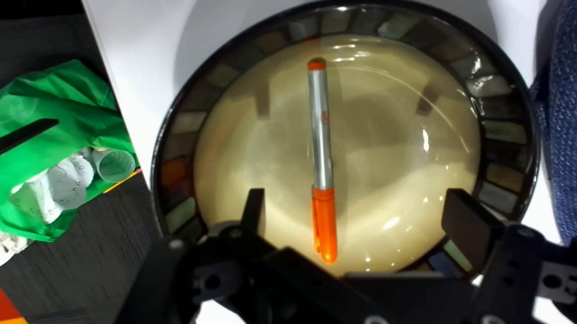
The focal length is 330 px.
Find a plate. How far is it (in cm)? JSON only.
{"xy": [500, 130], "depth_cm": 19.0}
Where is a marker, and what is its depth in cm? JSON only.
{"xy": [320, 134], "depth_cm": 19.7}
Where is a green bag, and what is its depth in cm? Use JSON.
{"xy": [58, 104], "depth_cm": 72.0}
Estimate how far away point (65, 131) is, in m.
0.717
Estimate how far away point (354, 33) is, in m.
0.169
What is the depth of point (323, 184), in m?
0.207
